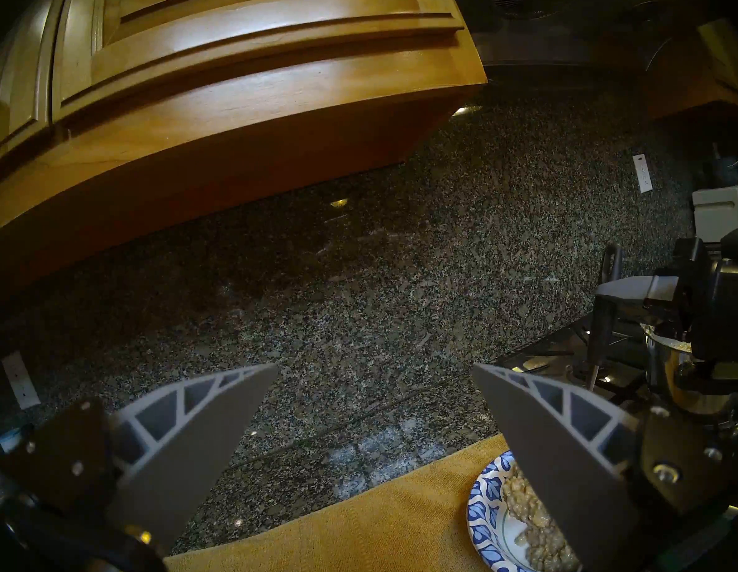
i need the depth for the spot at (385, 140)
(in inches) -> 16.6 inches
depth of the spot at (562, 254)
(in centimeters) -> 68.4 centimeters
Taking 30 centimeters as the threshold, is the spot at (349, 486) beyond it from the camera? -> yep
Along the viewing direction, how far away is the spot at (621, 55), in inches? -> 24.9 inches
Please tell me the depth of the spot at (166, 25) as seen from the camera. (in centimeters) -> 21.0 centimeters
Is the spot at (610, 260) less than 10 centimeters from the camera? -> nope
